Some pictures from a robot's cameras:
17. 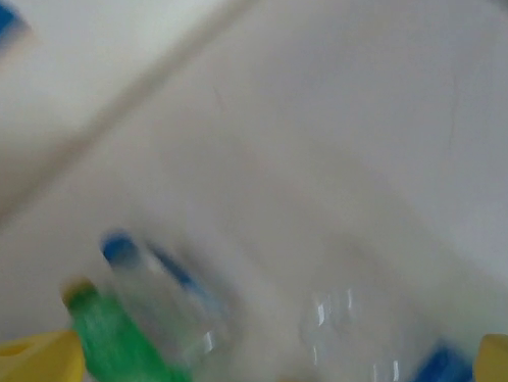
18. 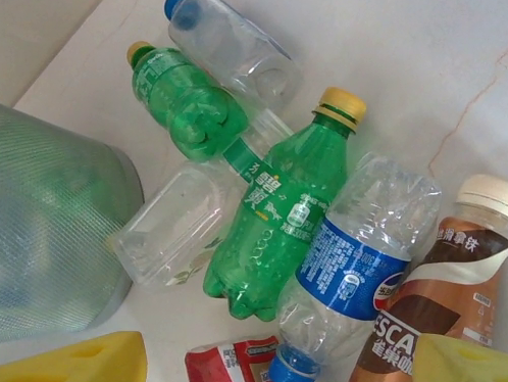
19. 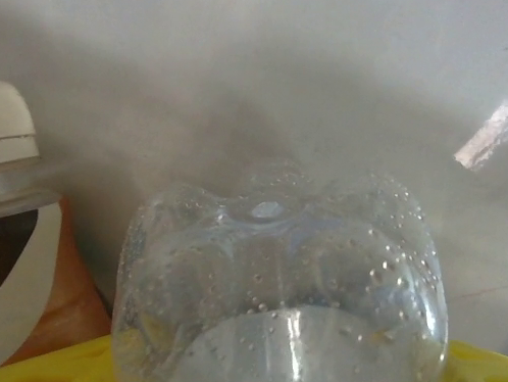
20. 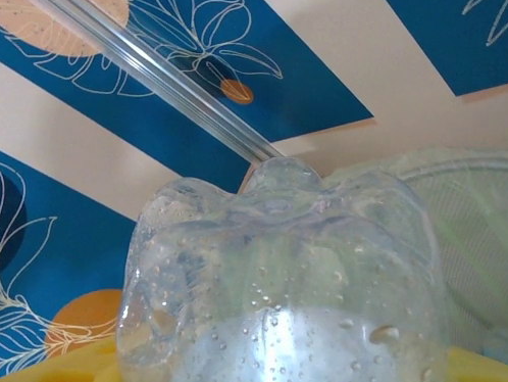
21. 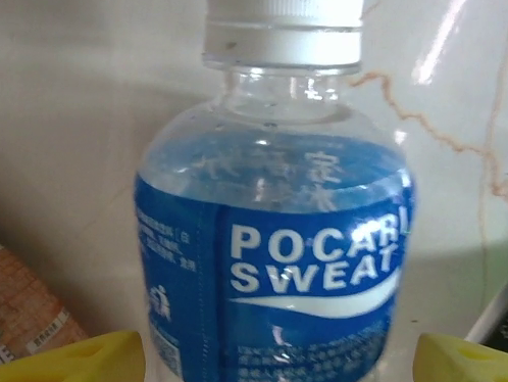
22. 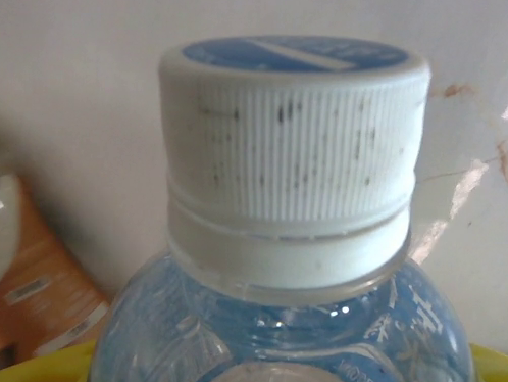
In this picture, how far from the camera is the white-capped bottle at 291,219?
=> 0.063 metres.
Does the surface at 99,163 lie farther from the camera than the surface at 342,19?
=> Yes.
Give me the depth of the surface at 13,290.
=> 0.118 metres.
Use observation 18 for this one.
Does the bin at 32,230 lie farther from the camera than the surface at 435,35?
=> Yes.
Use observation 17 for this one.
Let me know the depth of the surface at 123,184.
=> 0.461 metres.
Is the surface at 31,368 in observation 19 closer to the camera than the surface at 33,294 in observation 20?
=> Yes.
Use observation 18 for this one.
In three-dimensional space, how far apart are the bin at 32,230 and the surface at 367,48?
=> 0.289 metres.
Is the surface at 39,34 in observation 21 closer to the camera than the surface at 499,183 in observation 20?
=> Yes.
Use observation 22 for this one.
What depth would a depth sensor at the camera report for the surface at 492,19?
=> 0.090 metres.
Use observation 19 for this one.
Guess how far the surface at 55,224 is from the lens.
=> 0.094 metres.
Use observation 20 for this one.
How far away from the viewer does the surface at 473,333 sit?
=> 0.370 metres.
